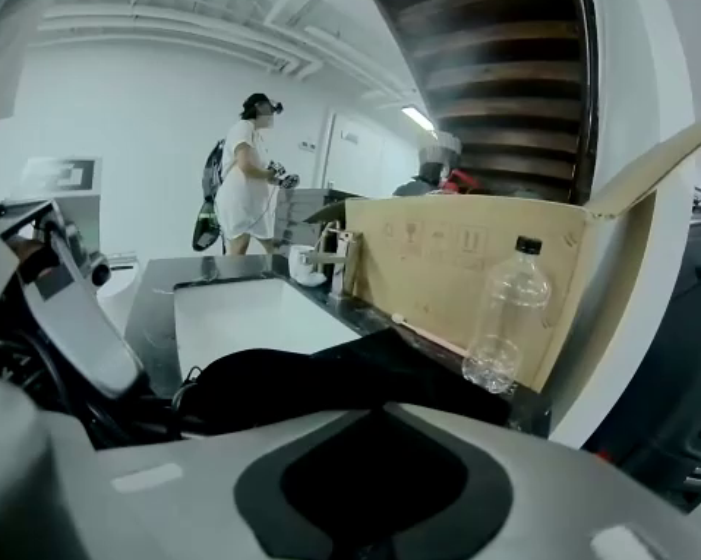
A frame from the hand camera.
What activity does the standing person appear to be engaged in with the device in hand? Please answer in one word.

Teleoperation

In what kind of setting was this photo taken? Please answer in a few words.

An indoor room with a sink

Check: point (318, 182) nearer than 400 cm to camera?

Yep

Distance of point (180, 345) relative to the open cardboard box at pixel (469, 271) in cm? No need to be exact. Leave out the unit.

47

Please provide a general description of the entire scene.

The wide-angle view shows a dark countertop with a white sink, a faucet, a clear plastic bottle with a black cap, and a cardboard box. In the background, a person in white clothing and a dark cap stands holding a device, near a white wall and the underside of a staircase. A dark gripper and a piece of black material occupy the foreground.

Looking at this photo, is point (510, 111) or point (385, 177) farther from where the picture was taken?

point (385, 177)

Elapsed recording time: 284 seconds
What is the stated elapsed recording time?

The elapsed recording time is 284 seconds.

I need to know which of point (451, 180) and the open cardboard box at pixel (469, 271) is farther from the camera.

point (451, 180)

